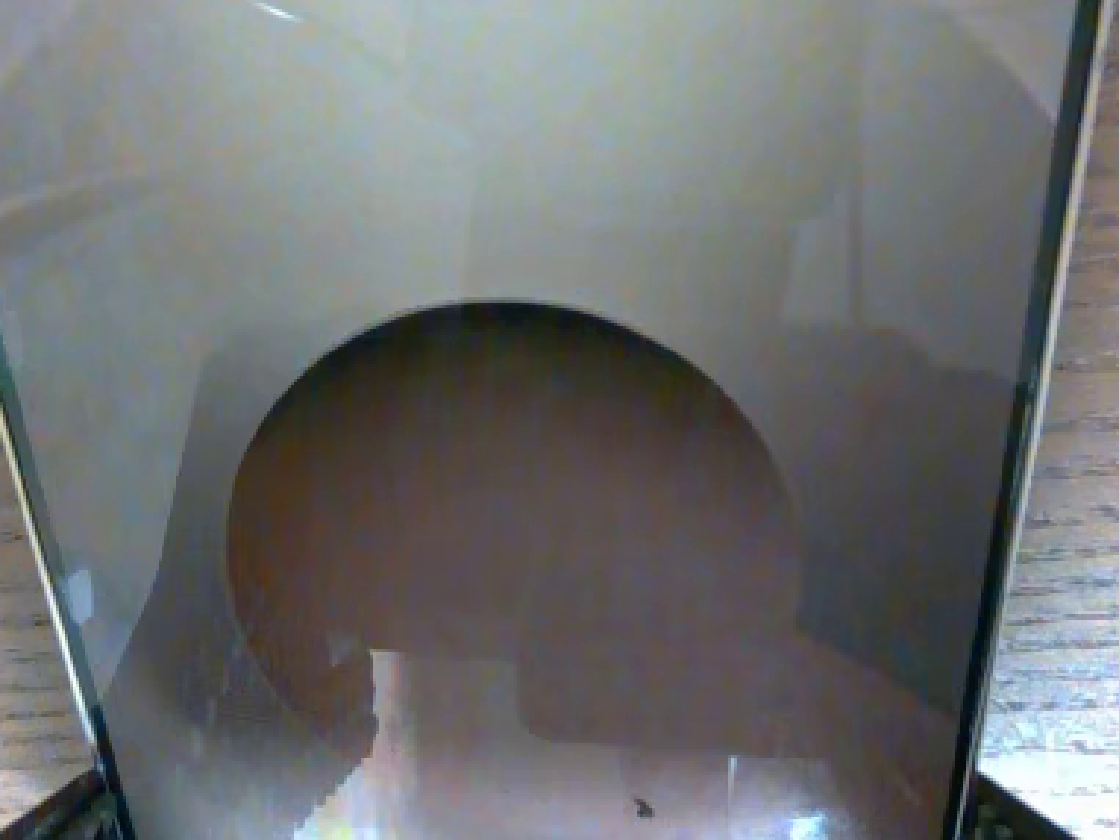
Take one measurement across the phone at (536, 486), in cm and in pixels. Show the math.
Actual size ~ 7.9 cm
Edges: (22, 486), (1026, 486)
Size in pixels = 1026 - 22 = 1004 px
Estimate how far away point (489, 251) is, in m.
0.068
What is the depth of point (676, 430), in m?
0.072
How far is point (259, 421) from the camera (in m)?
0.073
